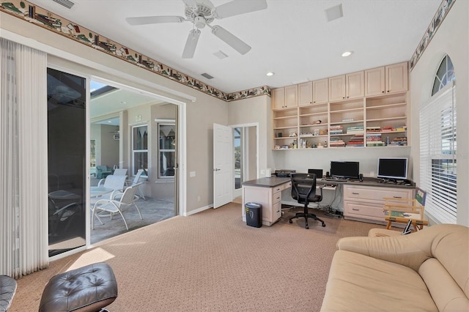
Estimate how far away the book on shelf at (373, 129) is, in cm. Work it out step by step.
Opposite edges: (366, 129), (380, 129)
Actual size ≈ 30.2 cm
Size in the image = 380 - 366 = 14 px
Focal length ≈ 200 px
Depth = focal length × actual size / size in the image = 200 × 30.2 / 14 = 431.4 cm
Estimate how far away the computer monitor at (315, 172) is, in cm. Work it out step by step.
Opposite edges: (307, 172), (323, 172)
Actual size ≈ 35.8 cm
Size in the image = 323 - 307 = 16 px
Depth = focal length × actual size / size in the image = 200 × 35.8 / 16 = 447.5 cm
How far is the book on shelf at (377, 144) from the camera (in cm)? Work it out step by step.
Opposite edges: (366, 144), (385, 144)
Actual size ≈ 37.6 cm
Size in the image = 385 - 366 = 19 px
Depth = focal length × actual size / size in the image = 200 × 37.6 / 19 = 395.8 cm
